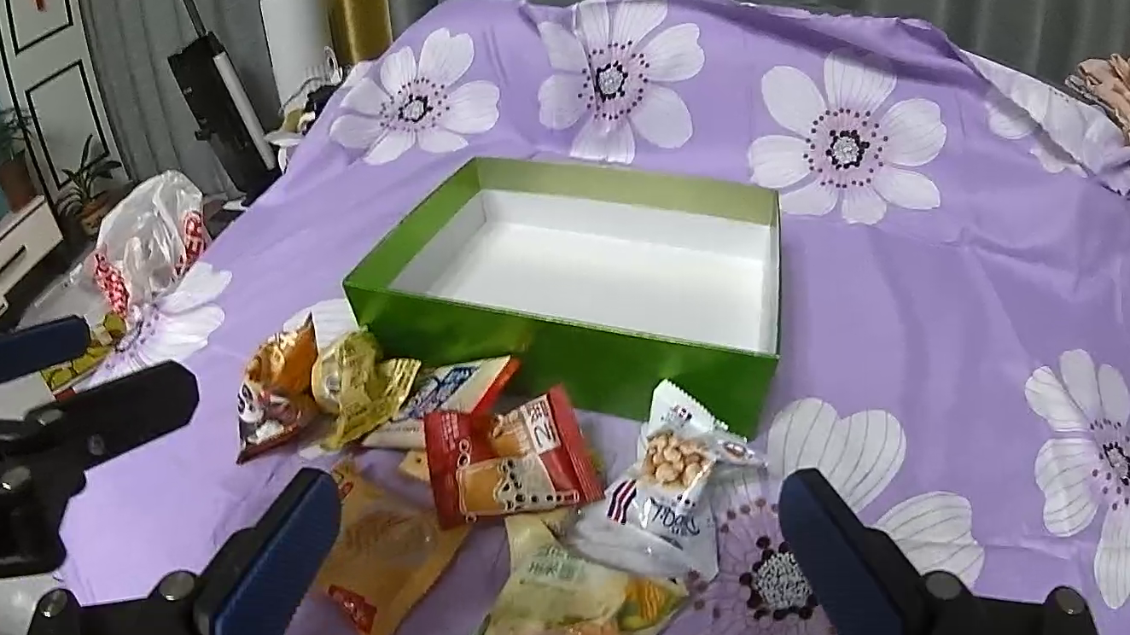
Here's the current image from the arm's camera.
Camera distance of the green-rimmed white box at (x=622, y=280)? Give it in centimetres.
42.3
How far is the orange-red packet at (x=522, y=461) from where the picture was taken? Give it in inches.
10.2
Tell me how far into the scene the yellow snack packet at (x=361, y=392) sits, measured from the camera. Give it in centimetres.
29.3
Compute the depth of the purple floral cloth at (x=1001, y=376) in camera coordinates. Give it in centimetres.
30.2
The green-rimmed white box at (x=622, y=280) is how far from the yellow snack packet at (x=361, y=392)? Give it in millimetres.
225
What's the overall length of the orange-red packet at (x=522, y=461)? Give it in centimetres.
8.1
